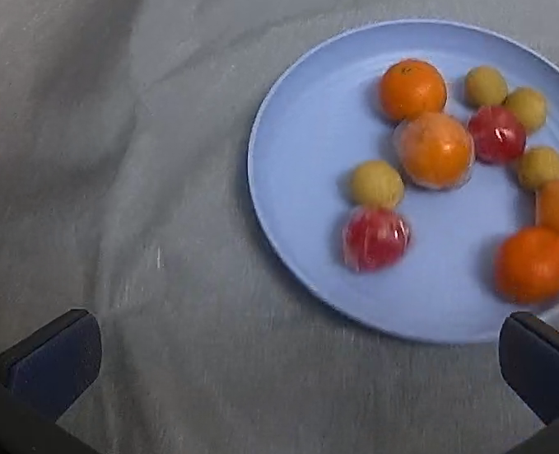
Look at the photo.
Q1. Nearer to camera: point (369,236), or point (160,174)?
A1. Point (369,236)

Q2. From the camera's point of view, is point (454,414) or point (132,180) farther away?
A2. Point (132,180)

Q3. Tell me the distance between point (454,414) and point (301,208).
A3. 5.0 inches

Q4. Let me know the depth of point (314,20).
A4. 15.2 inches

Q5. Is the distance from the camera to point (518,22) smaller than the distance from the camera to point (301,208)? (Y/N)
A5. N

